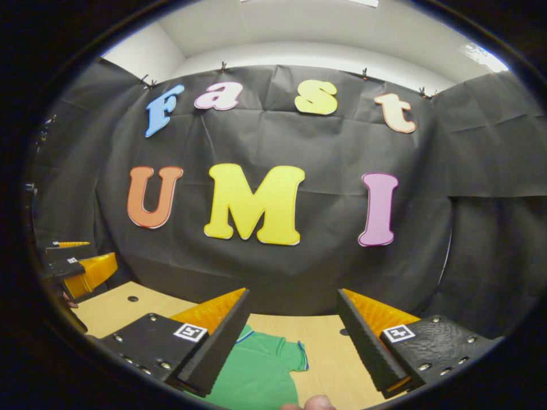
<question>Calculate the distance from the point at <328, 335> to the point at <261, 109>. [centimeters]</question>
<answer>~105.7 centimeters</answer>
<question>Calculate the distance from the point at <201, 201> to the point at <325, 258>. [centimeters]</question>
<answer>~51.4 centimeters</answer>
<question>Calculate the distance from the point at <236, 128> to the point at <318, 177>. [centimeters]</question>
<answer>~41.1 centimeters</answer>
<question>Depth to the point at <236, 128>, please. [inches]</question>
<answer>About 27.5 inches from the camera.</answer>
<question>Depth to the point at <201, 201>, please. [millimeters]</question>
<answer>It's roughly 667 millimeters from the lens.</answer>
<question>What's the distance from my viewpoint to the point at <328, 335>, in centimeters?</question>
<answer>About 46.2 centimeters from the camera.</answer>
